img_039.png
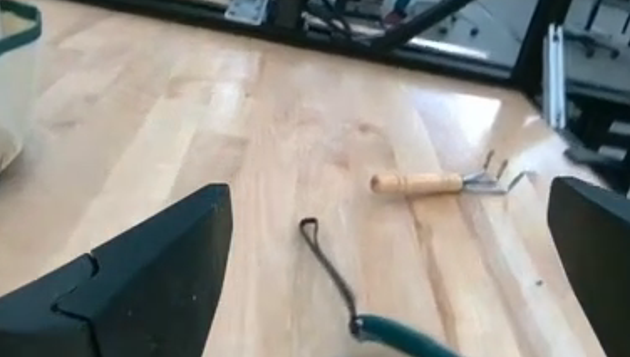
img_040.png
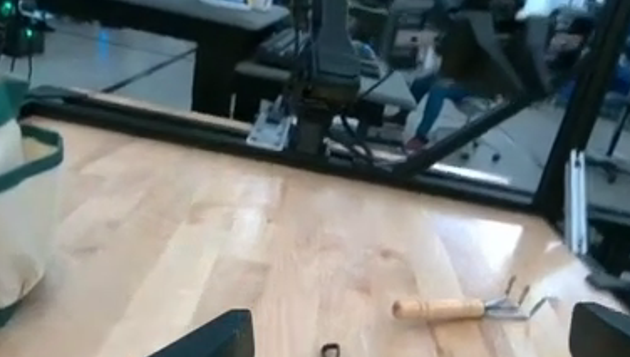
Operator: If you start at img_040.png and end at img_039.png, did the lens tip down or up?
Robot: down
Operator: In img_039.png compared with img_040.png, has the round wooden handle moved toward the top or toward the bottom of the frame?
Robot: toward the top
